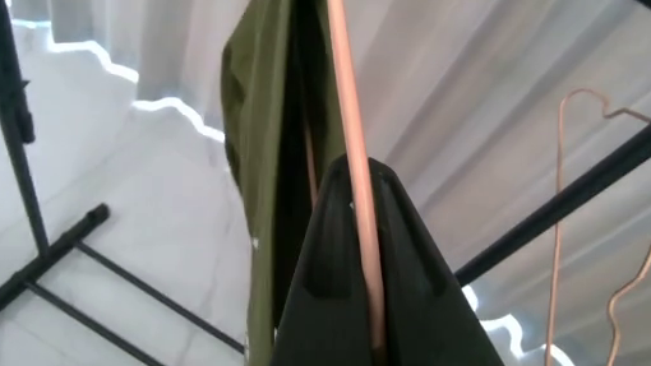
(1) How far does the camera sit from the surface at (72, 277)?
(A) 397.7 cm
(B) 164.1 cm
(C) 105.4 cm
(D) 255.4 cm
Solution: C
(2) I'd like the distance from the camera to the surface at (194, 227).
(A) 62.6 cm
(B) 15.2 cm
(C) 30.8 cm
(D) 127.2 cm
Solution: D
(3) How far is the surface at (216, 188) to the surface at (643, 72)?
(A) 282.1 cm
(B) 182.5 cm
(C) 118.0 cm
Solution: C
